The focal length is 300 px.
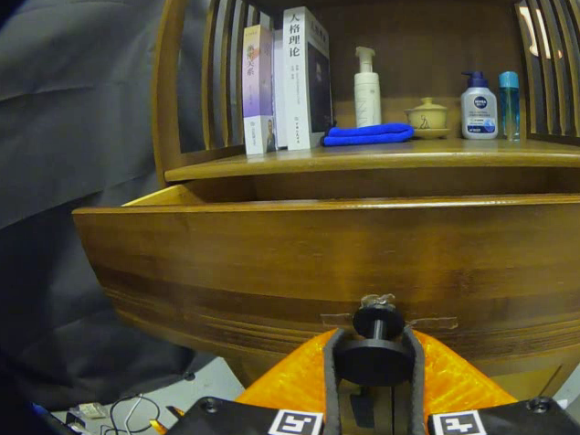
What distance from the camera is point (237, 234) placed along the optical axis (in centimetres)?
17.0

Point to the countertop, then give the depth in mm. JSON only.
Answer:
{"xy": [402, 156], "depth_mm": 238}

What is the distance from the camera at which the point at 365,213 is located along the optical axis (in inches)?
5.39

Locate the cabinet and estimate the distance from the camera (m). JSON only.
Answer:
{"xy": [396, 58], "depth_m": 0.484}

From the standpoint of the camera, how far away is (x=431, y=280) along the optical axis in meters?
0.136

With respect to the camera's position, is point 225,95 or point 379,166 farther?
point 225,95

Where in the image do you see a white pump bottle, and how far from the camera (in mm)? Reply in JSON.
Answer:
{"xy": [365, 90], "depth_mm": 438}

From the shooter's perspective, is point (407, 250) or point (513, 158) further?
point (513, 158)

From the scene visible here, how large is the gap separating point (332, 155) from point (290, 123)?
168 millimetres

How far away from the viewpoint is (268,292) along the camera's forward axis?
177 mm

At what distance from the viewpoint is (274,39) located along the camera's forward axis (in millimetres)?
417

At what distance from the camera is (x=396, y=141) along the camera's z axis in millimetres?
398

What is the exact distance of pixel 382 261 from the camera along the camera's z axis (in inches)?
5.61

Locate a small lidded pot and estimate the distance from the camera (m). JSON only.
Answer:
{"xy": [427, 118], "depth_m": 0.423}

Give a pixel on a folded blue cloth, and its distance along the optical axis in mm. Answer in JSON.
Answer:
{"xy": [367, 135], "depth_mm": 409}

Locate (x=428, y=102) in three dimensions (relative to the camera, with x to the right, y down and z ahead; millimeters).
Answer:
(224, -229, 437)

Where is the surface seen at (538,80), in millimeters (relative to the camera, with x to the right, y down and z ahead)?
(424, -298, 347)

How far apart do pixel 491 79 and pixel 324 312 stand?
572mm

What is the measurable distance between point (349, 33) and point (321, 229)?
1.868 feet

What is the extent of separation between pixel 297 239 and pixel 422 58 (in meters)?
0.537

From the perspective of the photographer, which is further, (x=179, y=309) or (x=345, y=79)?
(x=345, y=79)

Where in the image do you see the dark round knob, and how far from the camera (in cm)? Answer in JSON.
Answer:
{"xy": [374, 359], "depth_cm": 11.2}

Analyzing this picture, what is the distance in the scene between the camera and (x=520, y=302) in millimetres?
121
